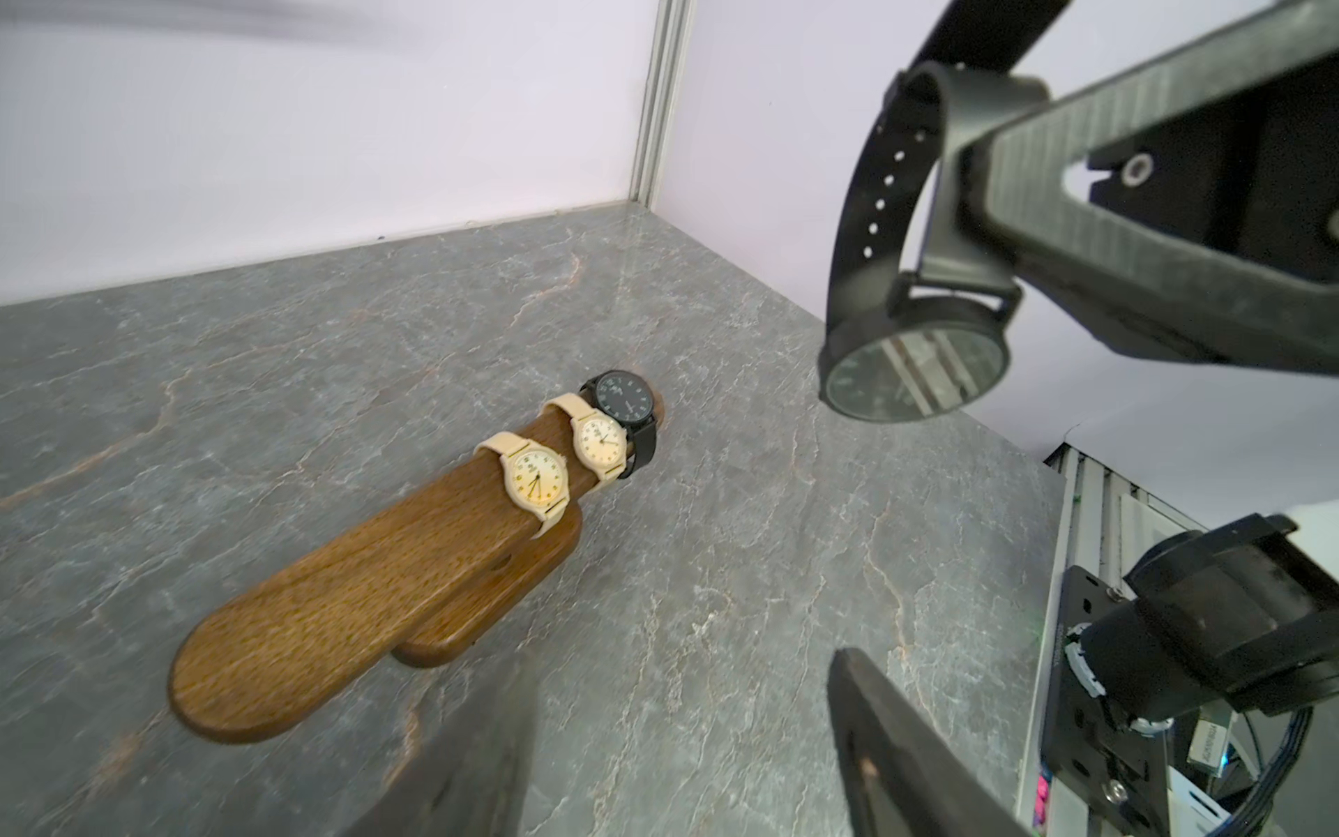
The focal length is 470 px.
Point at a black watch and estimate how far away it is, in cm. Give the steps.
Location: (616, 390)
Opposite edges: (606, 371), (648, 462)
Span in pixels = √((648 − 606)² + (462 − 371)²) = 100 px
Actual span ≈ 6.2 cm
Distance = focal length × actual span ÷ span in pixels = 470 × 6.2 ÷ 100 = 29.1 cm
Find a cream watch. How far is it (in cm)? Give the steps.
Location: (532, 466)
Opposite edges: (506, 432), (561, 517)
Span in pixels = √((561 − 506)² + (517 − 432)²) = 101 px
Actual span ≈ 5.2 cm
Distance = focal length × actual span ÷ span in pixels = 470 × 5.2 ÷ 101 = 24.2 cm
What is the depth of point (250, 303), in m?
0.405
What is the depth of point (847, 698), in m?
0.083
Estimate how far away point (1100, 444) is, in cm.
56.8
